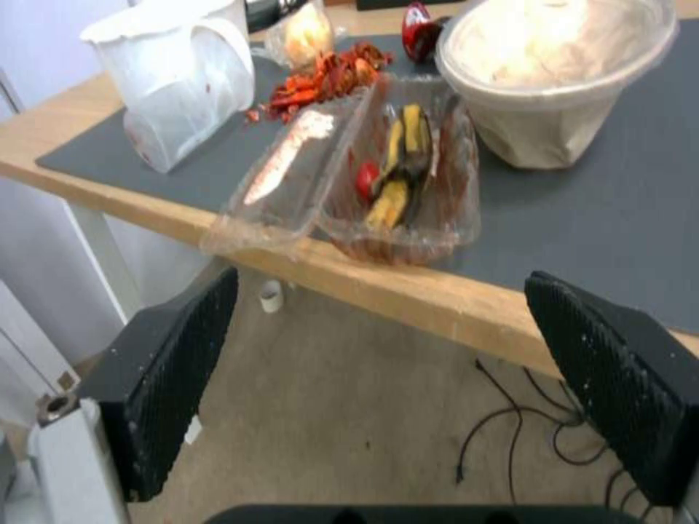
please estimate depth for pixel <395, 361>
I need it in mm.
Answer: About 1086 millimeters from the camera.
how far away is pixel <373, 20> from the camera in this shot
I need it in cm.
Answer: Estimated at 65.5 centimeters.
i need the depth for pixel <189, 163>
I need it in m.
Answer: 0.403 meters.
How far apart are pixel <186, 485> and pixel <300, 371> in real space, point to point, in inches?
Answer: Approximately 15.3 inches.
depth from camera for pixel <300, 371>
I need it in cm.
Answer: The depth is 112.3 centimeters.
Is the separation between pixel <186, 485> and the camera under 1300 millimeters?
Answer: Yep
